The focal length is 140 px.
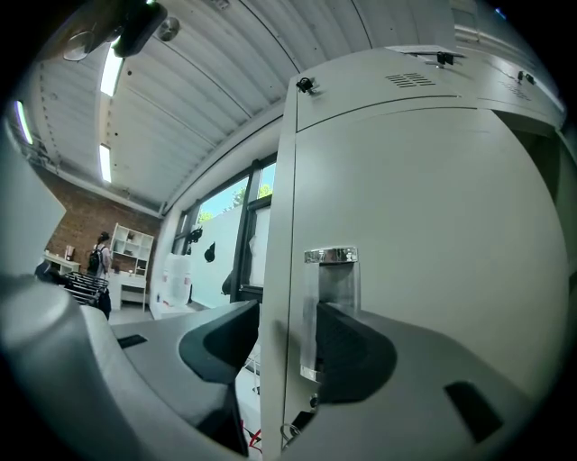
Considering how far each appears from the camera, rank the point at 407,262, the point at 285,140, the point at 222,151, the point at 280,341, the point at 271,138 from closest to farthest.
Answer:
the point at 407,262 → the point at 280,341 → the point at 285,140 → the point at 271,138 → the point at 222,151

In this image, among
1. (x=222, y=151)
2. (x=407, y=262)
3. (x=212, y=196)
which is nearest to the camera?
(x=407, y=262)

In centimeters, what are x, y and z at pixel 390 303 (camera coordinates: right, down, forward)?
(8.4, 5.9, 8.9)

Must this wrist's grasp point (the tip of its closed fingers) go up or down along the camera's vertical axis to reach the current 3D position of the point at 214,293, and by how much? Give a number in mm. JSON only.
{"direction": "down", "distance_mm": 649}

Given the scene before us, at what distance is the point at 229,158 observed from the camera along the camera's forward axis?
1613 millimetres

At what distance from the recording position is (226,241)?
1.538 metres

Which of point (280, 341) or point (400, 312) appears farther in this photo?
point (280, 341)

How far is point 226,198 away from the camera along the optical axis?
6.296 feet

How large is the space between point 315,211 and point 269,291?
0.088 m

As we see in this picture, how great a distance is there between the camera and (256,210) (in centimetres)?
141.0

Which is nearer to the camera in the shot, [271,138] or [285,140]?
[285,140]

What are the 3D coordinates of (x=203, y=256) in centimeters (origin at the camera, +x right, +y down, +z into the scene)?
(-124.7, 33.8, 178.2)

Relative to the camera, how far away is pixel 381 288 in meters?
0.079

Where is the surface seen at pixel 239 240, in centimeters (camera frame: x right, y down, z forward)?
(-49.0, 7.8, 130.2)

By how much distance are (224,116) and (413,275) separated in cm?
208.6

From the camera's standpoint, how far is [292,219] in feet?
0.443

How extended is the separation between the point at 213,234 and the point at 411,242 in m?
2.070

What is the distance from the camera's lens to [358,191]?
0.352 feet

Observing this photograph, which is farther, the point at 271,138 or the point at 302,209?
the point at 271,138

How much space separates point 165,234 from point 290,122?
150.18 inches

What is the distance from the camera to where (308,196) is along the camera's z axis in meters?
0.133

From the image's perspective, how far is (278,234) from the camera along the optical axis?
0.138 meters

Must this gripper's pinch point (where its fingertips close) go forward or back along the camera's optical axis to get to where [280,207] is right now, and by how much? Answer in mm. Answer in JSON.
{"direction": "forward", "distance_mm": 41}

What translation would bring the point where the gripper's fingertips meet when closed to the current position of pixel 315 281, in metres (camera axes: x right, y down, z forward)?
(0.029, -0.013, 0.002)

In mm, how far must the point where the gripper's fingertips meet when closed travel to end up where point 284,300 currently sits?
10

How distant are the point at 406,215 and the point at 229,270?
4.966 feet

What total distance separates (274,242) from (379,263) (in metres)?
0.095
